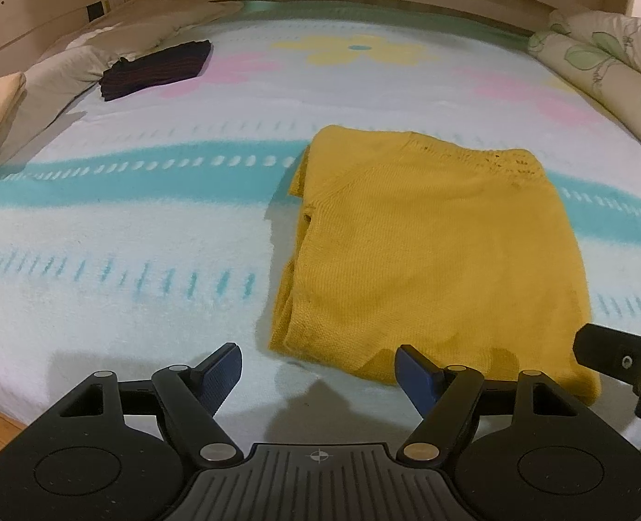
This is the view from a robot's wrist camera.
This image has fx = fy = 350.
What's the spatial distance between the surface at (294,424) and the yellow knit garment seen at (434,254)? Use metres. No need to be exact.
approx. 0.12m
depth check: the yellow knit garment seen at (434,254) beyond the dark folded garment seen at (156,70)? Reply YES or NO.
NO
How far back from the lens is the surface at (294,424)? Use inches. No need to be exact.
approx. 6in
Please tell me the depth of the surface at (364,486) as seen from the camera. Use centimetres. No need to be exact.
approx. 5cm
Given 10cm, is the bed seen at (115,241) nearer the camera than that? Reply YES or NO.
NO
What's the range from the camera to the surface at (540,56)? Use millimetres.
approx. 648mm
